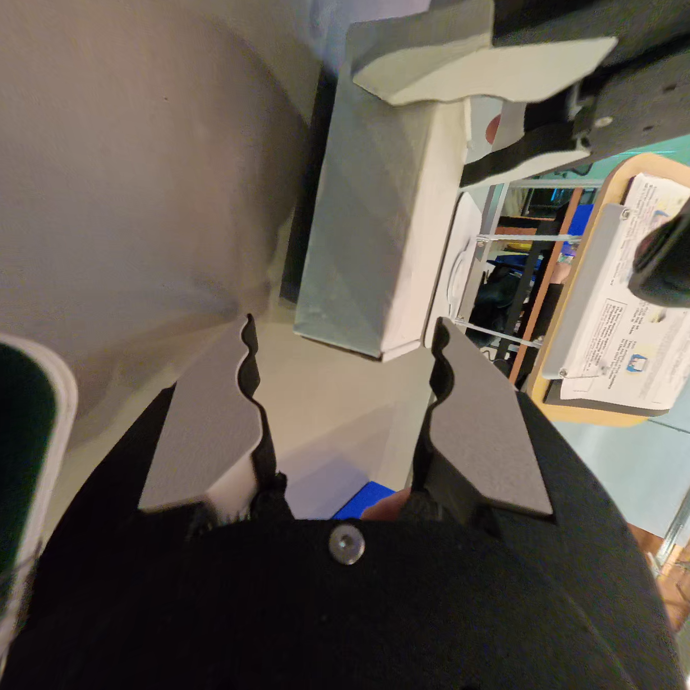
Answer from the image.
* **depth at the spot at pixel x=536, y=399:** 0.39 metres
* **viewer distance to the spot at pixel x=63, y=252:** 0.09 metres
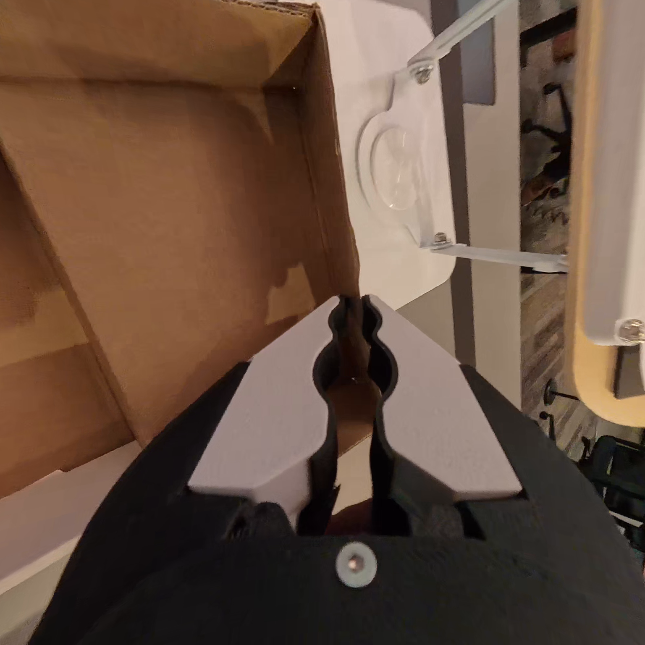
* **depth at the spot at pixel x=586, y=148:** 0.14 metres
* **viewer distance to the spot at pixel x=438, y=384:** 0.09 metres
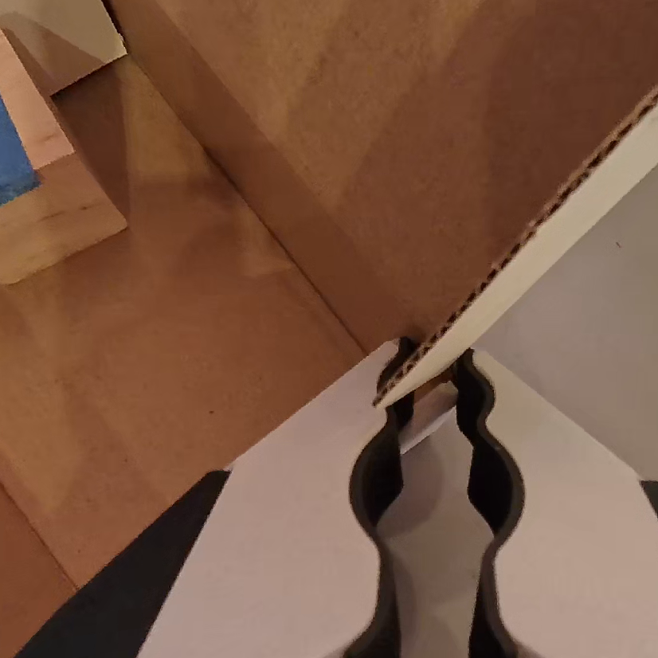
* **depth at the spot at pixel x=538, y=134:** 0.11 metres
* **viewer distance to the spot at pixel x=432, y=200:** 0.13 metres
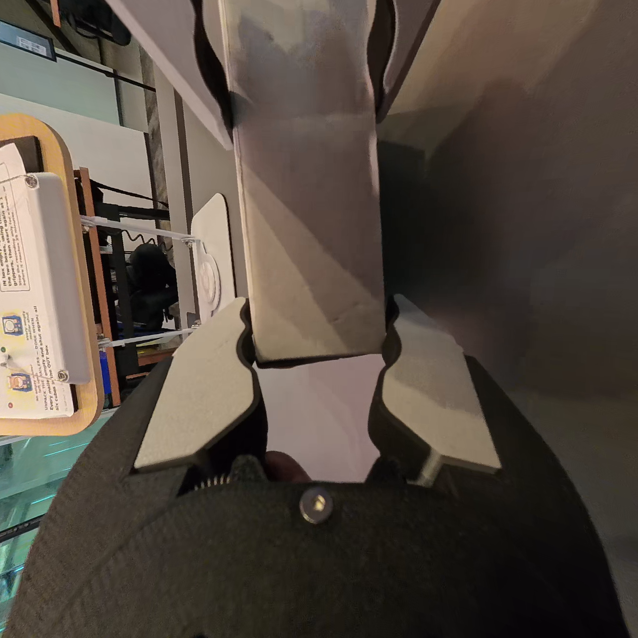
* **depth at the spot at pixel x=117, y=429:** 0.07 metres
* **viewer distance to the spot at pixel x=245, y=169:** 0.09 metres
